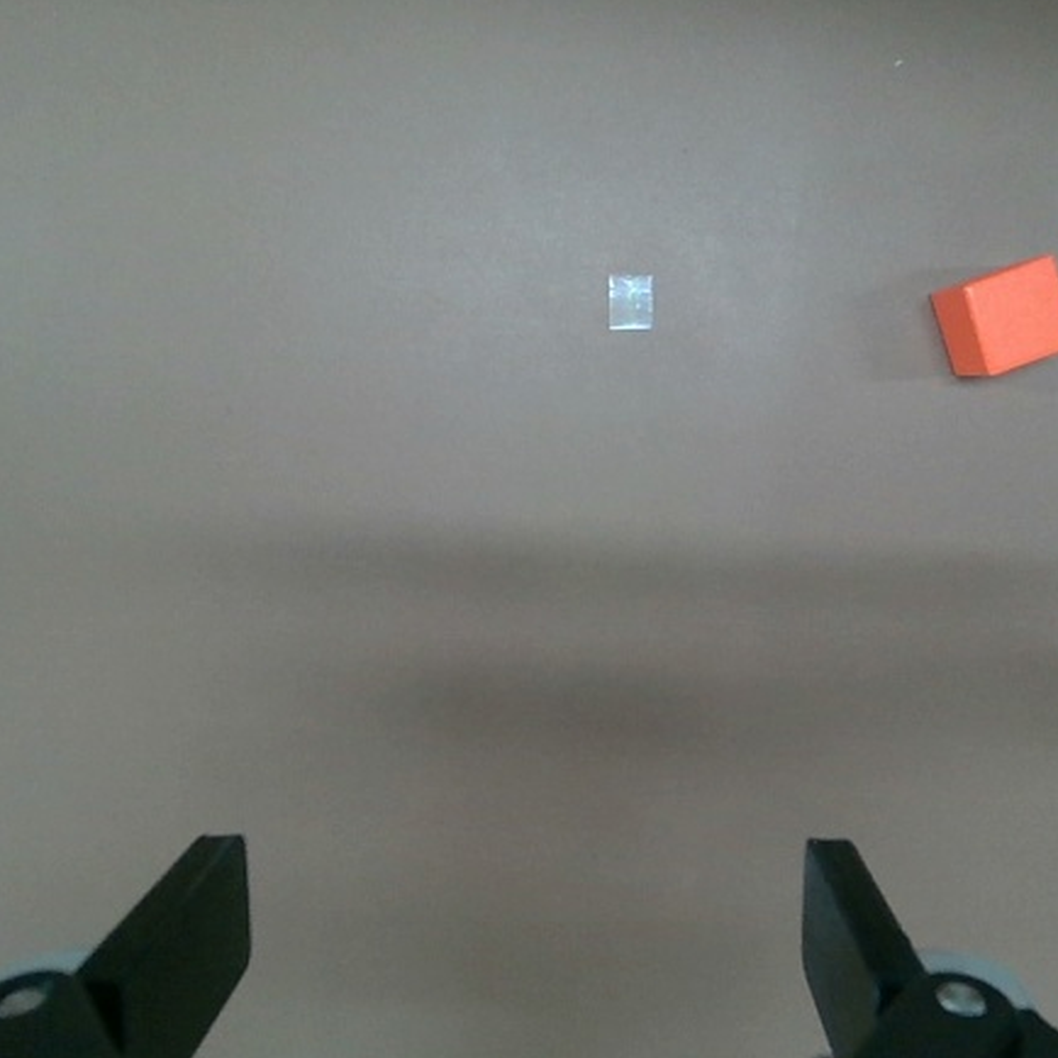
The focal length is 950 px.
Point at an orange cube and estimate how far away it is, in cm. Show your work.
Position in the image: (1005, 320)
Endpoints: (990, 275), (1020, 365)
Span in pixels = sqrt((1020 - 990)^2 + (365 - 275)^2) = 95 px
True span: about 4.9 cm
Depth = focal length * true span / span in pixels = 950 * 4.9 / 95 = 49.0 cm
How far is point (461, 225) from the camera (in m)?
0.521
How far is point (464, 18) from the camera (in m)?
0.506
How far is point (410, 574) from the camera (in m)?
0.550
